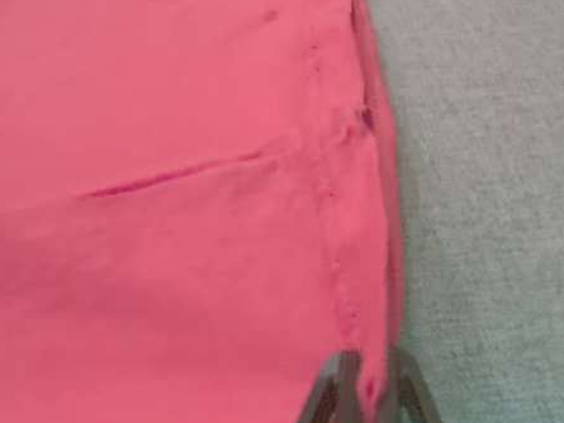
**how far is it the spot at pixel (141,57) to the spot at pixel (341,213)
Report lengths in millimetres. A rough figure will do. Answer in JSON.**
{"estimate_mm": 115}

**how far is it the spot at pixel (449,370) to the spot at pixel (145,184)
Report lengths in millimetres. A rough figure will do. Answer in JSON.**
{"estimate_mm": 89}

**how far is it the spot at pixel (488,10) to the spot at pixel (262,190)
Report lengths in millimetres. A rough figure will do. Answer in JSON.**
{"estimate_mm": 118}

